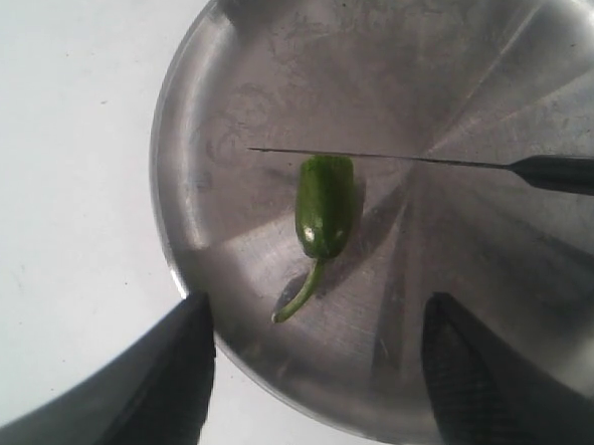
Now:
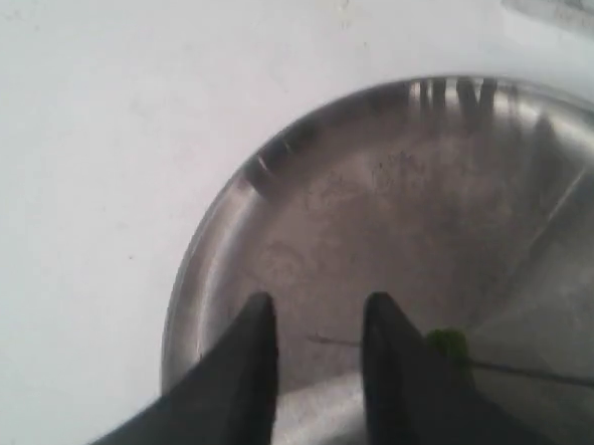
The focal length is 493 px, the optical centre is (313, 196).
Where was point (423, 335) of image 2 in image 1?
[382, 161]
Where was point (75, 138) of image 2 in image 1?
out of view
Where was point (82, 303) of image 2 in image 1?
[64, 146]
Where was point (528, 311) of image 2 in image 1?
[474, 136]
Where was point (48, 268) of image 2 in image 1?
[23, 114]
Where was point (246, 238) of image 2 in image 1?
[217, 80]
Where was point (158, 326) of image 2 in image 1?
[141, 164]
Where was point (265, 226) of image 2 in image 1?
[234, 68]
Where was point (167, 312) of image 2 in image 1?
[148, 150]
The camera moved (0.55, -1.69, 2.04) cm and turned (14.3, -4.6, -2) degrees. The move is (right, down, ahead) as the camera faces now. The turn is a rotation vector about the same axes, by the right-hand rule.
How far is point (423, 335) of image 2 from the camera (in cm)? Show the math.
In image 1: (382, 161)
Lens distortion: small
With the camera's turn undone = (382, 161) rotated by (-14.3, 4.6, 2) degrees = (423, 289)
Parallax in y = 289 - 335 = -46 px
Pixels from centre = 289 - 196 = 93 px
Depth = (focal length × move down - pixels from centre × move ahead) / parallax = (493 × (-1.69) - 93 × 2.04) / (-46) = (-833.17 - 189.72) / (-46) = -1022.89 / (-46) = 22.2 cm
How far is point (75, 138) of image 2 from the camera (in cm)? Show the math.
In image 1: out of view, so can't triangulate
Depth ≈ 29.2 cm
